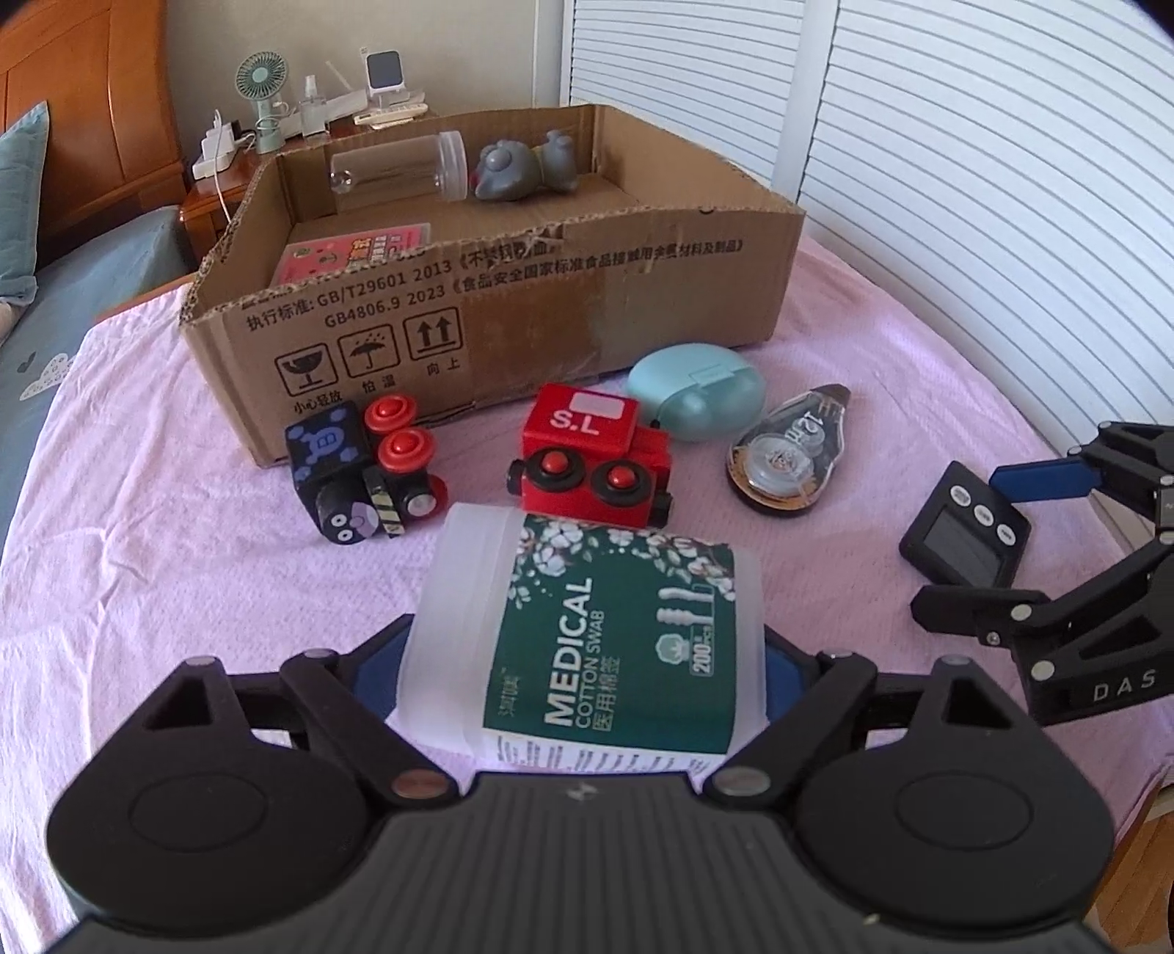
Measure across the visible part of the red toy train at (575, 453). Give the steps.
True span ≈ 4.9 cm
Endpoints: (522, 443), (670, 472)
Span in pixels = √((670 - 522)² + (472 - 443)²) = 151 px
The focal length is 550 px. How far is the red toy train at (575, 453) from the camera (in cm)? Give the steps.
Distance = focal length × true span / span in pixels = 550 × 4.9 / 151 = 17.8 cm
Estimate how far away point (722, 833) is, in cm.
5.1
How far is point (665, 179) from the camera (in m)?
0.300
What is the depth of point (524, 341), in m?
0.204
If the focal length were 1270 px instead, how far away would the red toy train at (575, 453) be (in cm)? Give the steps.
Distance = focal length × true span / span in pixels = 1270 × 4.9 / 151 = 41.2 cm
